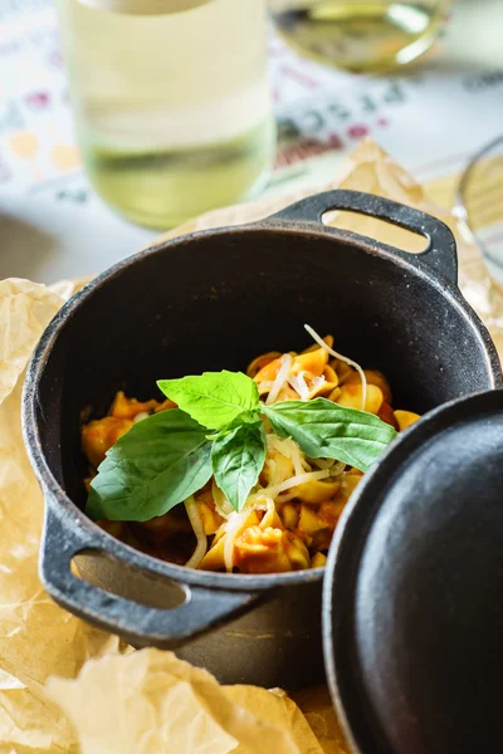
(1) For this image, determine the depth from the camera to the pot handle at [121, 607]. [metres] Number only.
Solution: 0.360
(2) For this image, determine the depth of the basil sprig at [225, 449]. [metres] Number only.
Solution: 0.419
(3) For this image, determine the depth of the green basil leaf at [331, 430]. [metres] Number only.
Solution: 0.420
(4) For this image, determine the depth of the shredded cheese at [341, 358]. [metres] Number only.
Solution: 0.459
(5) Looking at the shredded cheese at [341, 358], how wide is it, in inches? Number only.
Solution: 0.1
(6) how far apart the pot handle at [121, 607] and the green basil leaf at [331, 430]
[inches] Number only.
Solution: 3.5
